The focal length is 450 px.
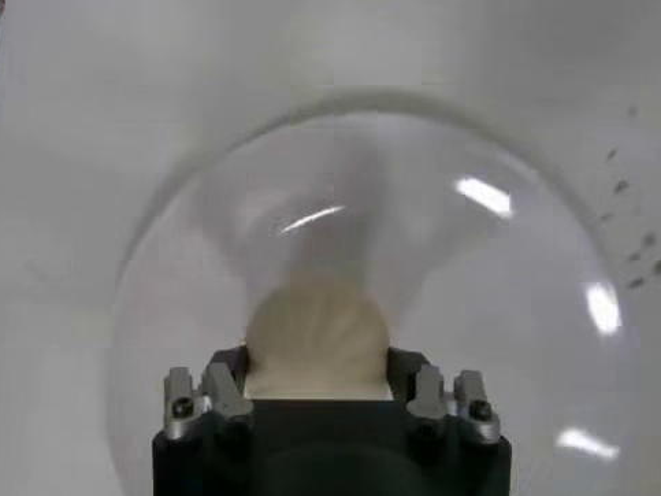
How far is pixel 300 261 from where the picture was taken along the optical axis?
278 mm

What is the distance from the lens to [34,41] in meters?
0.257

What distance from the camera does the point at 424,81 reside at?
0.288 meters

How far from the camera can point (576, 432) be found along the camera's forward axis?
30.6 centimetres

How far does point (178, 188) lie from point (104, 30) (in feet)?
0.343

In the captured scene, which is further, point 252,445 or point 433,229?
point 433,229

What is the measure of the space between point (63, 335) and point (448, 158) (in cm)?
26.0

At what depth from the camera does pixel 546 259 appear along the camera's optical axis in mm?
290

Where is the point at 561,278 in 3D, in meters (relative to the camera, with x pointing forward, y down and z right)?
(0.292, 0.019, 0.144)

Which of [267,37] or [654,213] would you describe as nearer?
[267,37]

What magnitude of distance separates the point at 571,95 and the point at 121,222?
0.979ft

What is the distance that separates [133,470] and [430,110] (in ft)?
0.960

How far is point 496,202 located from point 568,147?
0.069 m

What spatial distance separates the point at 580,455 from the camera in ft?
1.012

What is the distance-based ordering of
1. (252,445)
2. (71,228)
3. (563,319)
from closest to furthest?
(252,445)
(71,228)
(563,319)

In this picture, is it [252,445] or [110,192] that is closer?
[252,445]

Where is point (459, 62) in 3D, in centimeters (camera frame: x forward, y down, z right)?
(29.0, -11.7, 8.0)

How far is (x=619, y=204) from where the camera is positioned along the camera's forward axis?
1.016 feet

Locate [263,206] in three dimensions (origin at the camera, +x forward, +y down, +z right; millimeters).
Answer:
(267, -25, -41)

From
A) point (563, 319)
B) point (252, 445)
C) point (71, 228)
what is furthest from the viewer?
point (563, 319)

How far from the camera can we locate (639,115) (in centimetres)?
30.7

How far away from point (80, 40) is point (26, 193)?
0.325 feet

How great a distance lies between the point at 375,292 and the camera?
287 mm
